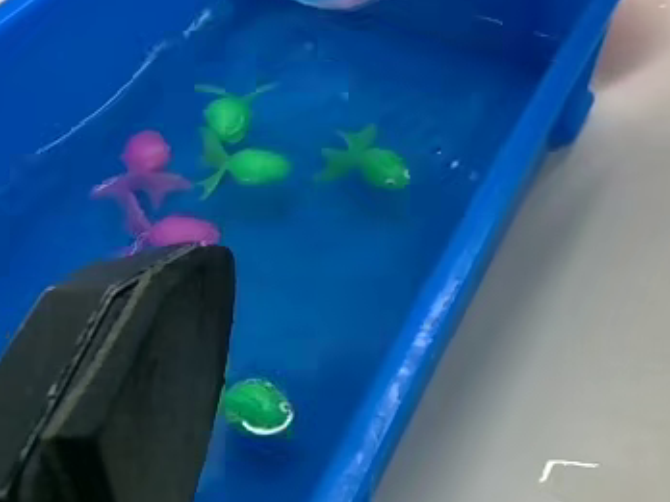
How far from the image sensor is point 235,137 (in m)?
0.329

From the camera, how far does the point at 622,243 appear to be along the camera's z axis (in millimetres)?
308

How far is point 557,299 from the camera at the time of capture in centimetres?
28.9

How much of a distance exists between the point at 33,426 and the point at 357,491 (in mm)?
135

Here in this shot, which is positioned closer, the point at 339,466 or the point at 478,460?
the point at 339,466

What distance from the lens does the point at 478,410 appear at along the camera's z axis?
10.14 inches

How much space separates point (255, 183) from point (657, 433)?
0.598 feet

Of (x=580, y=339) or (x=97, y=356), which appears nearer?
(x=97, y=356)

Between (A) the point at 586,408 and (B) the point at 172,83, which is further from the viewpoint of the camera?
(B) the point at 172,83

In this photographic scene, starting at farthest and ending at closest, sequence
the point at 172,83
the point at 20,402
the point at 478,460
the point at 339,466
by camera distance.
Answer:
1. the point at 172,83
2. the point at 478,460
3. the point at 339,466
4. the point at 20,402

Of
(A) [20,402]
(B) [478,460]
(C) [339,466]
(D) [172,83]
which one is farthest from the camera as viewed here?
(D) [172,83]

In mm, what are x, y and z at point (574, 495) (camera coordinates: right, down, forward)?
(77, 79, 232)

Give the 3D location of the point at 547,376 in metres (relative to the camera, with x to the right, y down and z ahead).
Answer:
(0.077, 0.045, 0.265)

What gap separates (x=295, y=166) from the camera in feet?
1.066

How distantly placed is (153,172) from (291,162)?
55 mm

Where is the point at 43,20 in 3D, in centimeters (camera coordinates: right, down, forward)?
(-10.2, -8.1, 29.0)

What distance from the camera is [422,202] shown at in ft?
1.036

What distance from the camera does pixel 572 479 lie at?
23.6cm

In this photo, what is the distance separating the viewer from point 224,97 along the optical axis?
346mm

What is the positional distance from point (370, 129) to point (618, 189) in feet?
0.377

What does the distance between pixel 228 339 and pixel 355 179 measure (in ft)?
0.753

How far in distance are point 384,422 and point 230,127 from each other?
0.170 metres

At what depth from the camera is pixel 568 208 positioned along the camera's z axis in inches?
12.71
